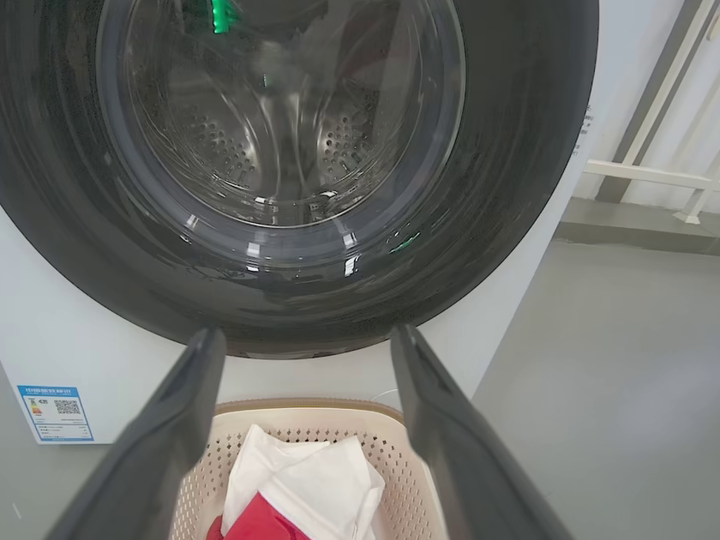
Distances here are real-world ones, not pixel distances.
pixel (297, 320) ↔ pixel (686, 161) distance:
150.1 centimeters.
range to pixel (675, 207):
148.6 centimeters.
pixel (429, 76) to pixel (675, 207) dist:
149.2 centimeters.
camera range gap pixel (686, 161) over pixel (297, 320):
94.8 centimeters.
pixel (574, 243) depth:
150.9 centimeters.
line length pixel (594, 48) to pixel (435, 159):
14.8 centimeters.
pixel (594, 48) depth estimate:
35.5 centimeters.
